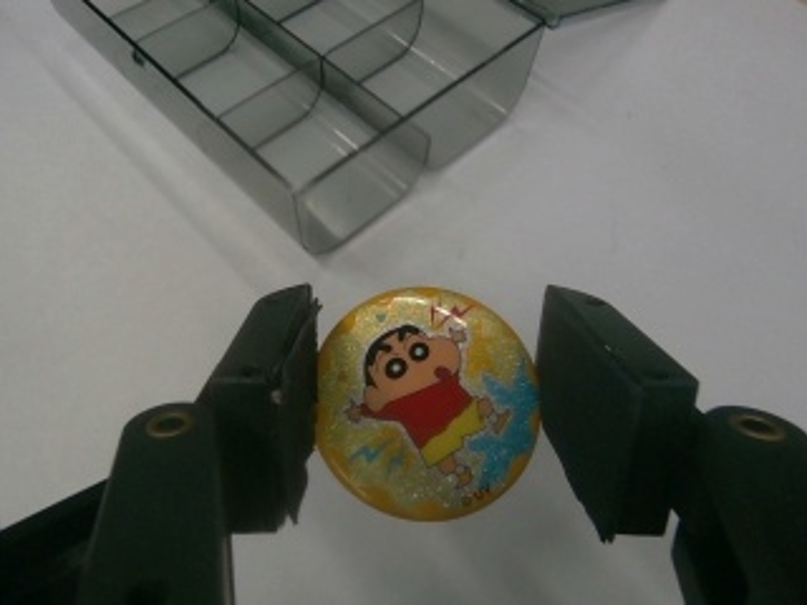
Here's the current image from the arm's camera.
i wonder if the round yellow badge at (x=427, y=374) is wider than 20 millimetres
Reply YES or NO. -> YES
